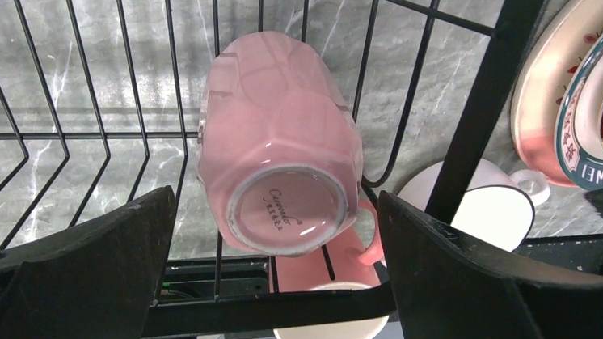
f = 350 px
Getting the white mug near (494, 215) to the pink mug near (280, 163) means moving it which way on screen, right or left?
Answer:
Left
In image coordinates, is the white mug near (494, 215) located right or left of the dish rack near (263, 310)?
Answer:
Right
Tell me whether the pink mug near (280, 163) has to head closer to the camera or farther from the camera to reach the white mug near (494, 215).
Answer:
Farther
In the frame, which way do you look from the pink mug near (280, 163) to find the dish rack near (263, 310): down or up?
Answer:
Down
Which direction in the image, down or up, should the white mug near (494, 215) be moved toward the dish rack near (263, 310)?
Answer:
Down
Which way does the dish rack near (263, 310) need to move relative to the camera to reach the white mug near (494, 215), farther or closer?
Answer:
Farther
